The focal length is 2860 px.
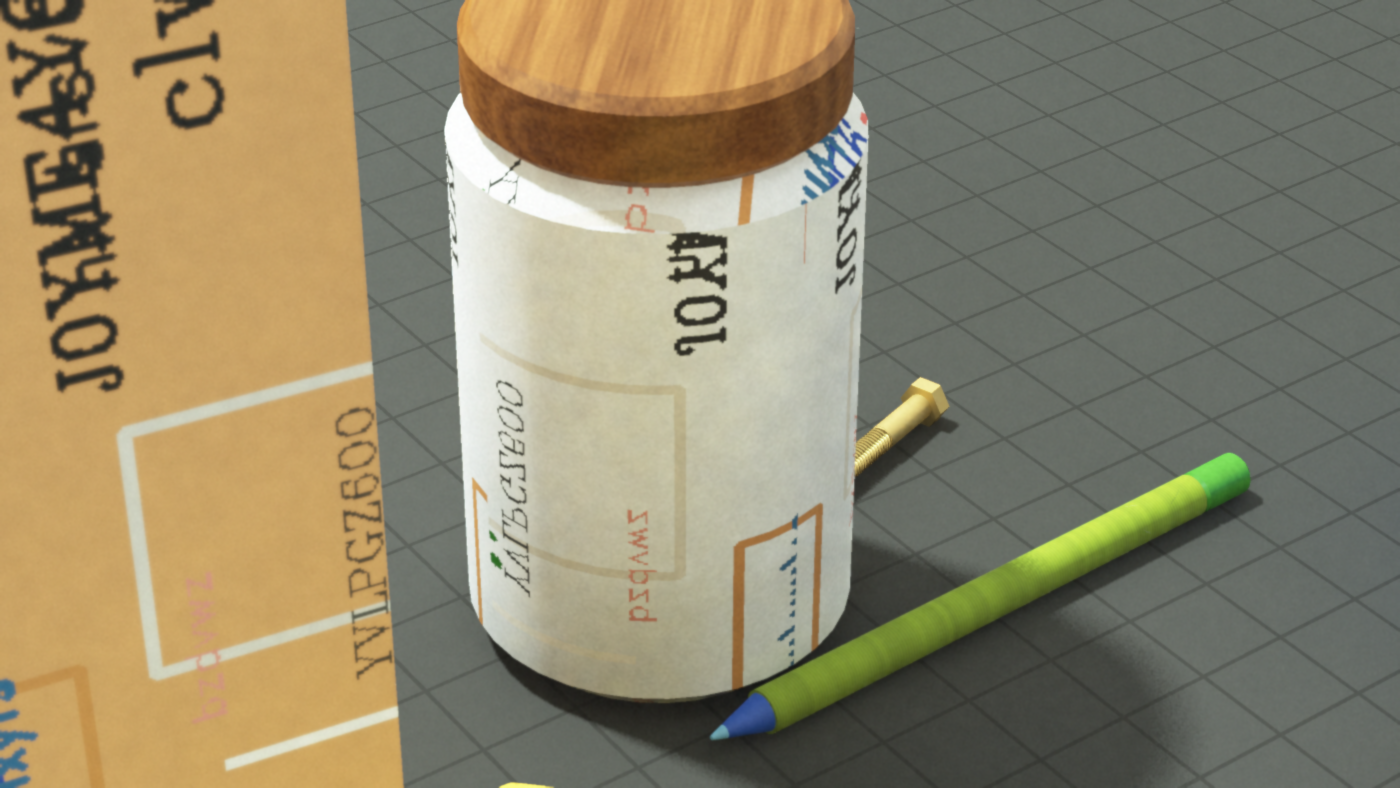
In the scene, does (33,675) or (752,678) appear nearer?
(33,675)

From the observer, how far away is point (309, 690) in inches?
13.00

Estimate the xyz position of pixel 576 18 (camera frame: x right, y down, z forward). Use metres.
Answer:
(-0.019, -0.056, 0.430)

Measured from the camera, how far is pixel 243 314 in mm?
299

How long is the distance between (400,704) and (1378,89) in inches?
11.70

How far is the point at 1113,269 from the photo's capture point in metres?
0.588

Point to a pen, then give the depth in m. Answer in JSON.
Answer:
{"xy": [985, 599], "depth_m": 0.487}

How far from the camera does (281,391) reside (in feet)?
1.006

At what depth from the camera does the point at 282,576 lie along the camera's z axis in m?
0.320

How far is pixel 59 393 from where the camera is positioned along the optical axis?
0.965ft

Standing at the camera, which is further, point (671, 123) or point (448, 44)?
point (448, 44)

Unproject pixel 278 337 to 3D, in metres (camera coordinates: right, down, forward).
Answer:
(-0.045, -0.006, 0.303)

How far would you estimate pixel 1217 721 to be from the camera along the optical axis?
471 mm

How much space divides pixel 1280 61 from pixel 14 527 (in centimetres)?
42.8

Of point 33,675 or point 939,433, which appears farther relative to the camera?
point 939,433

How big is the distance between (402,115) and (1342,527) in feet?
0.780

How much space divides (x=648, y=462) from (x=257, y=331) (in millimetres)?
145

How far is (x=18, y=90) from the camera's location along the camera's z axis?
0.275 metres
